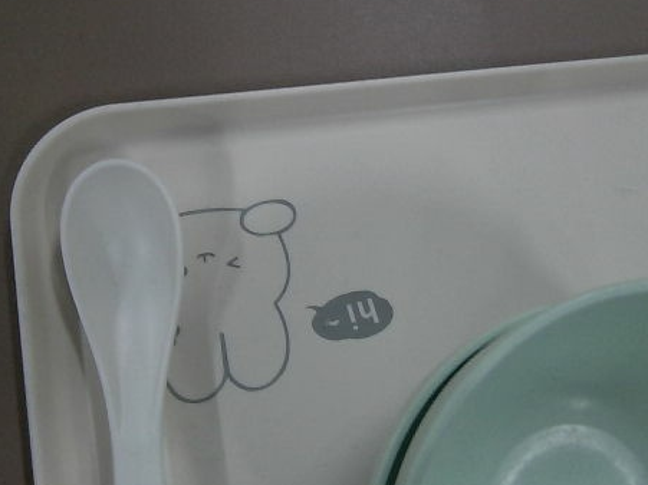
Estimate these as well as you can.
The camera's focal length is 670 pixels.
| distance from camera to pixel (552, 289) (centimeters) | 24 |
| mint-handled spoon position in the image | Can't see any mint-handled spoon |
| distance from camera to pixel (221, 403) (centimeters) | 22 |
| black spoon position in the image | No black spoon in view |
